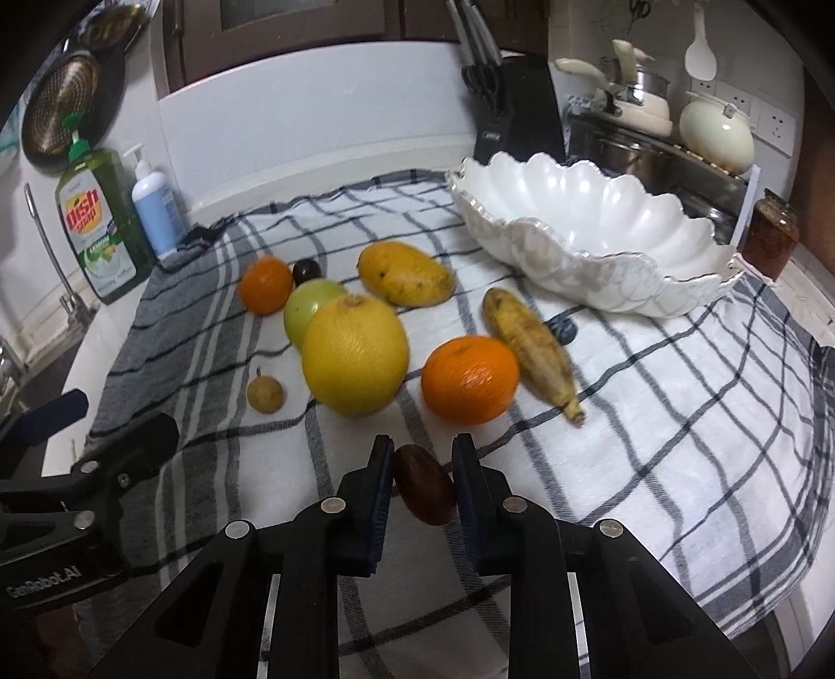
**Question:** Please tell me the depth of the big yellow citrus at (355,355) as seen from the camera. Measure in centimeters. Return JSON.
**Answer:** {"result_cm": 13.5}

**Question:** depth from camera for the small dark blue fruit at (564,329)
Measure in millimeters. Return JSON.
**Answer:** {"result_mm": 194}

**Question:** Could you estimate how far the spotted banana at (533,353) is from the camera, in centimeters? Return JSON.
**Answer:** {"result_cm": 16.7}

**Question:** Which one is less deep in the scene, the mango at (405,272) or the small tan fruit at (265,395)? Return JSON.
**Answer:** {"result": "small tan fruit"}

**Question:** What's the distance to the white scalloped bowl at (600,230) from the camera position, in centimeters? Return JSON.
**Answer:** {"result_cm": 31.3}

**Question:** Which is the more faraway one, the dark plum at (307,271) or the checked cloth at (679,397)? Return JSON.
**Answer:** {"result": "dark plum"}

